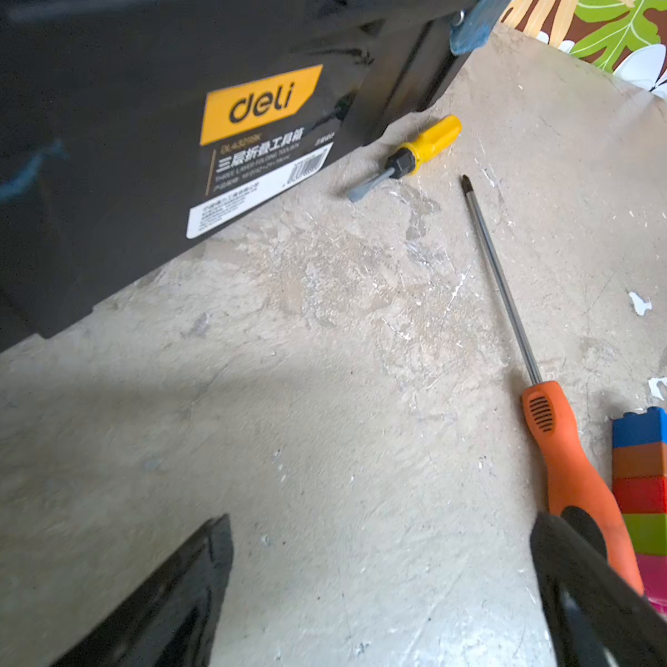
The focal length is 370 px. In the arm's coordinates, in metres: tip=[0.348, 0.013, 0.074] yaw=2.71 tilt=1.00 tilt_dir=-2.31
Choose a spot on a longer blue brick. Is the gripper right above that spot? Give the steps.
Longer blue brick: pixel (652, 427)
Spot straight below the gripper: (318, 534)
Error right in the image ≈ 0.196 m
Error up in the image ≈ 0.052 m
Image right, in the arm's axes = (cos(yaw), sin(yaw)) = (cos(2.71), sin(2.71)) = (-0.908, 0.418)
Image up, in the arm's axes = (-sin(yaw), cos(yaw)) = (-0.418, -0.908)
Move = error right · image right + error up · image up = 0.196 · (-0.908, 0.418) + 0.052 · (-0.418, -0.908) = (-0.200, 0.035) m
New position = tip + move = (0.348, 0.013) + (-0.200, 0.035) = (0.148, 0.048) m
Distance to move = √((-0.200)² + 0.035²) = 0.203 m
Lined up (within 0.02 m)? 0.203 ≥ 0.02, so no
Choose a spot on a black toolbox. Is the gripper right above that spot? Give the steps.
Black toolbox: pixel (89, 119)
Spot straight below the gripper: (318, 534)
Error right in the image ≈ -0.077 m
Error up in the image ≈ 0.068 m
Image right, in the arm's axes = (cos(yaw), sin(yaw)) = (cos(2.71), sin(2.71)) = (-0.908, 0.418)
Image up, in the arm's axes = (-sin(yaw), cos(yaw)) = (-0.418, -0.908)
Move = error right · image right + error up · image up = -0.077 · (-0.908, 0.418) + 0.068 · (-0.418, -0.908) = (0.041, -0.094) m
New position = tip + move = (0.348, 0.013) + (0.041, -0.094) = (0.389, -0.081) m
Distance to move = √(0.041² + (-0.094)²) = 0.103 m
Lined up (within 0.02 m)? 0.103 ≥ 0.02, so no
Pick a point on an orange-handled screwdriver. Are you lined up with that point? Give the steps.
Orange-handled screwdriver: pixel (578, 487)
Spot straight below the gripper: (318, 534)
Error right in the image ≈ 0.125 m
Error up in the image ≈ 0.018 m
Image right, in the arm's axes = (cos(yaw), sin(yaw)) = (cos(2.71), sin(2.71)) = (-0.908, 0.418)
Image up, in the arm's axes = (-sin(yaw), cos(yaw)) = (-0.418, -0.908)
Move = error right · image right + error up · image up = 0.125 · (-0.908, 0.418) + 0.018 · (-0.418, -0.908) = (-0.121, 0.036) m
New position = tip + move = (0.348, 0.013) + (-0.121, 0.036) = (0.227, 0.049) m
Distance to move = √((-0.121)² + 0.036²) = 0.126 m
Lined up (within 0.02 m)? 0.126 ≥ 0.02, so no
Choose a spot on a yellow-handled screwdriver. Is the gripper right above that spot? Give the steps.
Yellow-handled screwdriver: pixel (437, 137)
Spot straight below the gripper: (318, 534)
Error right in the image ≈ 0.060 m
Error up in the image ≈ 0.224 m
Image right, in the arm's axes = (cos(yaw), sin(yaw)) = (cos(2.71), sin(2.71)) = (-0.908, 0.418)
Image up, in the arm's axes = (-sin(yaw), cos(yaw)) = (-0.418, -0.908)
Move = error right · image right + error up · image up = 0.060 · (-0.908, 0.418) + 0.224 · (-0.418, -0.908) = (-0.148, -0.178) m
New position = tip + move = (0.348, 0.013) + (-0.148, -0.178) = (0.200, -0.165) m
Distance to move = √((-0.148)² + (-0.178)²) = 0.231 m
Lined up (within 0.02 m)? 0.231 ≥ 0.02, so no
